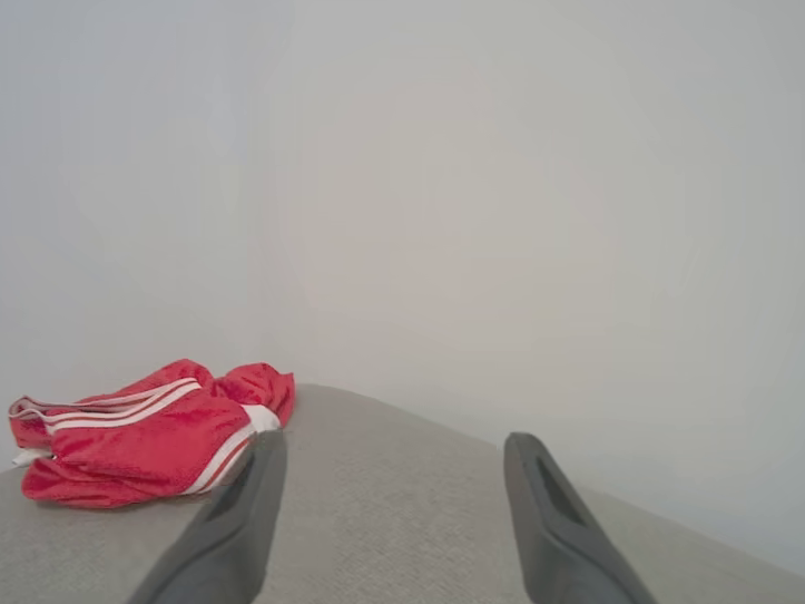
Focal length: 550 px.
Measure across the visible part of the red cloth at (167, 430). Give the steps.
Physical size ≈ 21.1 cm
Edges: (44, 454), (293, 406)
Apparent size = √((293 − 44)² + (454 − 406)²) = 254 px
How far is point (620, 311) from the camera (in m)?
0.544
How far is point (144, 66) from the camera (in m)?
0.804
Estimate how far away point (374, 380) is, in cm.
77.5
